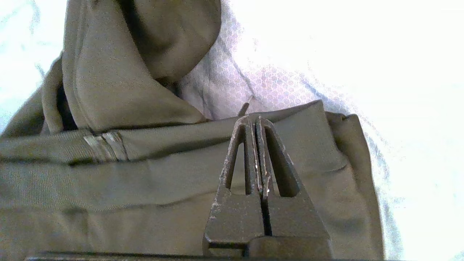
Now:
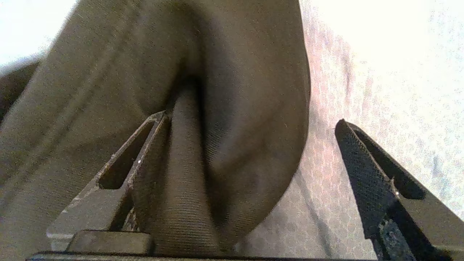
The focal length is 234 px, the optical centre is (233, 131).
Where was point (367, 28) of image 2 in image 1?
out of view
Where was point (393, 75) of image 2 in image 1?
out of view
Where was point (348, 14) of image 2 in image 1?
out of view
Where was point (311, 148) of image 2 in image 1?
[240, 39]
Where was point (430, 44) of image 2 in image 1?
out of view
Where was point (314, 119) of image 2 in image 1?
[239, 22]
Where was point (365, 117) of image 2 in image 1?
[269, 13]
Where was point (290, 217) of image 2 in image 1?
[234, 79]
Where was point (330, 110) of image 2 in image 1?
[248, 14]
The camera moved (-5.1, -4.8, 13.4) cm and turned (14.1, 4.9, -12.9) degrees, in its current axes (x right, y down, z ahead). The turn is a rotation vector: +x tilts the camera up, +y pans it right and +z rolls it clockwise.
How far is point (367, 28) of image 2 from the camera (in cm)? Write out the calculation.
In image 1: out of view, so can't triangulate
Depth by eye ≈ 17.4 cm
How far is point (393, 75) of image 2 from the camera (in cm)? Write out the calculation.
In image 1: out of view, so can't triangulate
Depth by eye ≈ 16.7 cm
